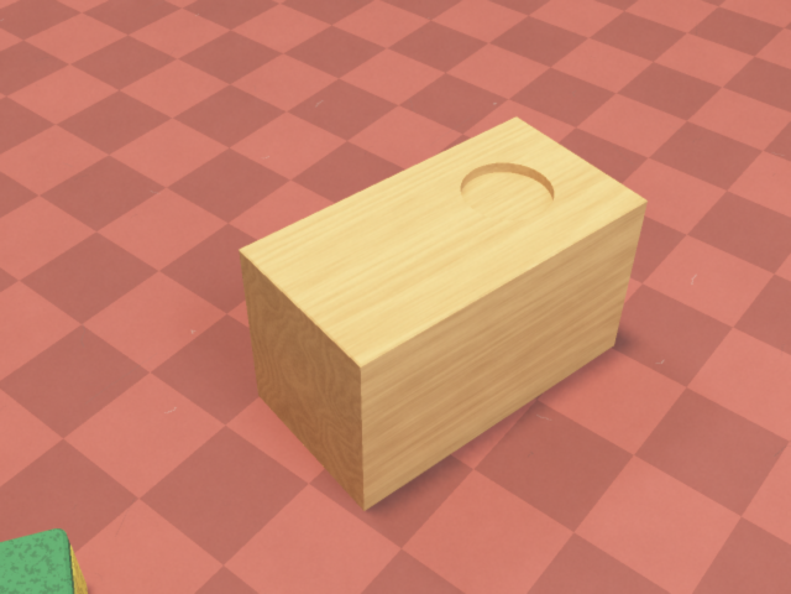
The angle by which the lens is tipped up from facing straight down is 46°.
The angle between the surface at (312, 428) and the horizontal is 90°.
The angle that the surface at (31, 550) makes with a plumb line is 90°.
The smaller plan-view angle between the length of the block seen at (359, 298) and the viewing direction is 51°.
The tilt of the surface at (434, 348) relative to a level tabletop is 90°.
